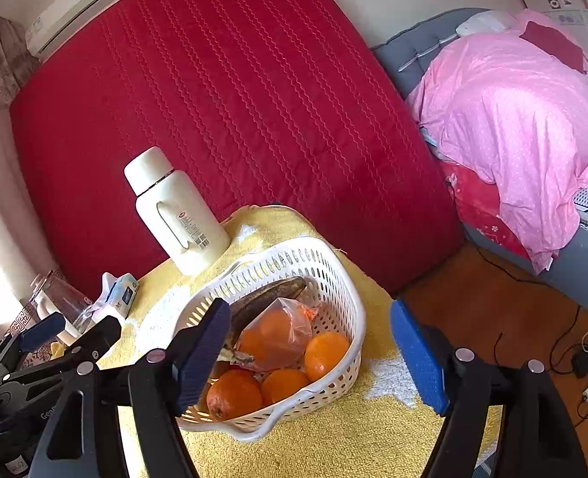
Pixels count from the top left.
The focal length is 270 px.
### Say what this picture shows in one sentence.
It shows a gripper's view of a room with a fruit basket and a flask on a table, and a bed in the background.

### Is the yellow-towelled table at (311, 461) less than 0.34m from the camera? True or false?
True.

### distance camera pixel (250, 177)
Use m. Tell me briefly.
Pixel (250, 177) sits about 0.969m away.

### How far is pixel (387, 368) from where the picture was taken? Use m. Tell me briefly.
Close to 0.177m.

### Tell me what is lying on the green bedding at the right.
The bedding at the right is mostly pink, not green.

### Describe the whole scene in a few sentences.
A basket of fruit sits on a cloth-covered table beside a tall, pale flask with a handle, with black gripper parts with blue pads reaching in from the bottom of the view. Behind the table is a large quilted panel, and a bed with rumpled bedding stands on the right. The floor is brown, and some dark cables lie on it.

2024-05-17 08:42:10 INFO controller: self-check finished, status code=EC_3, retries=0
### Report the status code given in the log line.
EC_3

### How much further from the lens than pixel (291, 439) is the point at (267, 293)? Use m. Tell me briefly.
Roughly 0.083m.

